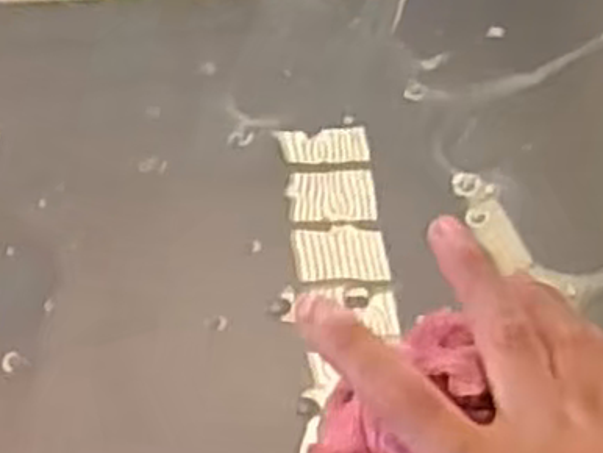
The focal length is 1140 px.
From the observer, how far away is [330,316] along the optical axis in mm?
403

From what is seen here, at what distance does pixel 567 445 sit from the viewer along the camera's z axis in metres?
0.390

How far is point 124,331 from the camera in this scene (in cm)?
49.4

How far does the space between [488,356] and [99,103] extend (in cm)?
27.8

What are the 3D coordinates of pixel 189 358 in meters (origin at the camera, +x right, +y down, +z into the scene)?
(-0.048, 0.056, 0.485)

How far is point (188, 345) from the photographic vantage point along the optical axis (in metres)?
0.489

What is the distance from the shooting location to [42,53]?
61.5cm

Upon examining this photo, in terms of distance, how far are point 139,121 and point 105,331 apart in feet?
0.442

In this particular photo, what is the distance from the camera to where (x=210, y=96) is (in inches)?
23.47

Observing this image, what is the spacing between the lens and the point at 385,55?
61.6cm

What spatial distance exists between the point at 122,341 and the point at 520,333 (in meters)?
0.176

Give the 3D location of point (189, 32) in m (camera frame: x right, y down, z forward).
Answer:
(-0.062, -0.108, 0.629)

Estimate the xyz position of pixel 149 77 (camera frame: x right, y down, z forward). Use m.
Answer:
(-0.082, -0.080, 0.605)

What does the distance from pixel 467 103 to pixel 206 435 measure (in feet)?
0.755

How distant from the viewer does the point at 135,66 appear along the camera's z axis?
0.611 metres

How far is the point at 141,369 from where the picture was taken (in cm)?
48.3
